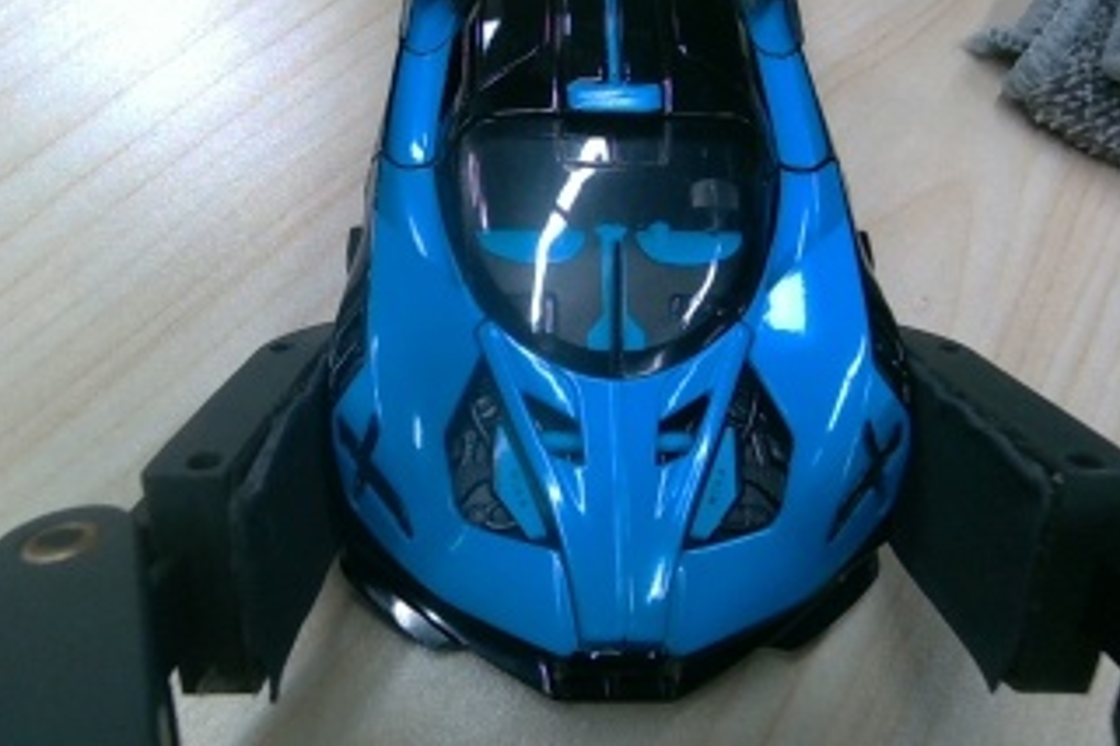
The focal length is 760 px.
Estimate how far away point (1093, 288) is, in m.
0.122
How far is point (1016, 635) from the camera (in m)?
0.065
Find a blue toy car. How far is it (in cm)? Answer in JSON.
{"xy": [621, 369], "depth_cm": 7.8}
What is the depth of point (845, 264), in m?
0.084
